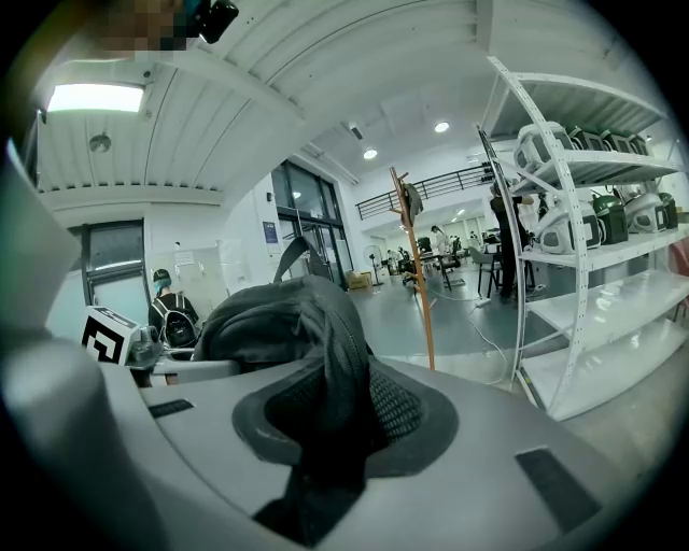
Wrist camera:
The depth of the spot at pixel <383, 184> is 6.21 m.
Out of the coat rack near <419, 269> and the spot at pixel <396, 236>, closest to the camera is the coat rack near <419, 269>.
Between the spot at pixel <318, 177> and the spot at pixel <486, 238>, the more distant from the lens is the spot at pixel <318, 177>.
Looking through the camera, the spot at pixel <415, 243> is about 0.91 m away.
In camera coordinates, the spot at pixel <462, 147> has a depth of 4.55 m.
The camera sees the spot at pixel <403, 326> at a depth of 2.06 m.
